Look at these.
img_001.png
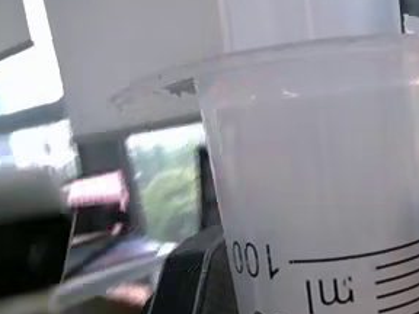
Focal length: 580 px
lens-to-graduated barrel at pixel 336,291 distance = 8 centimeters
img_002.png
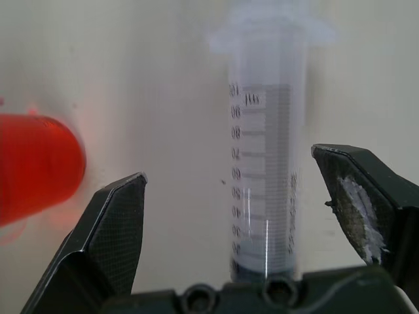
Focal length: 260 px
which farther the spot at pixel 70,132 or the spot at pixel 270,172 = the spot at pixel 70,132
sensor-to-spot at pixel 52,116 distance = 17 centimeters
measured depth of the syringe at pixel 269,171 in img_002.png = 9 centimeters
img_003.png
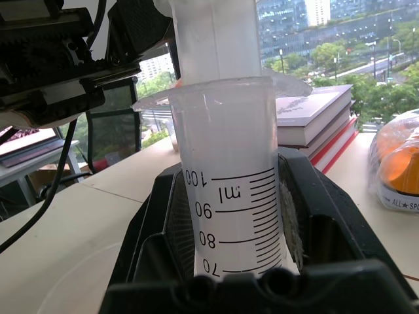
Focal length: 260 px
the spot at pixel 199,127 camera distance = 8 centimeters
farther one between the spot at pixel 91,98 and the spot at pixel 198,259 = the spot at pixel 91,98
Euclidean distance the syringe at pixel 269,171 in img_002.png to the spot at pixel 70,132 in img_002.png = 14 centimeters
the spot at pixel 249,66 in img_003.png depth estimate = 8 centimeters
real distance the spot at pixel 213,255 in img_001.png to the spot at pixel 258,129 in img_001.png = 2 centimeters
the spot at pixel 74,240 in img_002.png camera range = 6 centimeters
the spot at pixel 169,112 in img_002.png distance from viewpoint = 15 centimeters
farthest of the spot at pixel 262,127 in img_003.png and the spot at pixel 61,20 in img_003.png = the spot at pixel 61,20 in img_003.png
